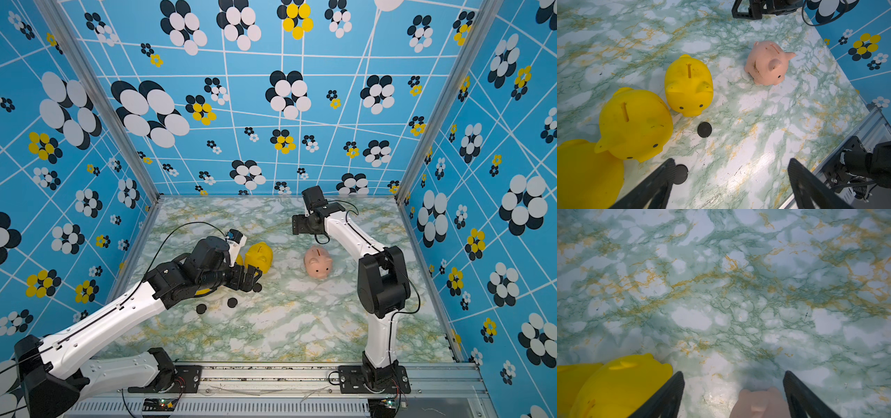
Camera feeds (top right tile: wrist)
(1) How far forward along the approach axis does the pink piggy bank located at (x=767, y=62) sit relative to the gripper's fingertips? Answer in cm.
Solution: 23.0 cm
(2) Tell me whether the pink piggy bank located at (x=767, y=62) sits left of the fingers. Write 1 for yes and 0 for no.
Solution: 0
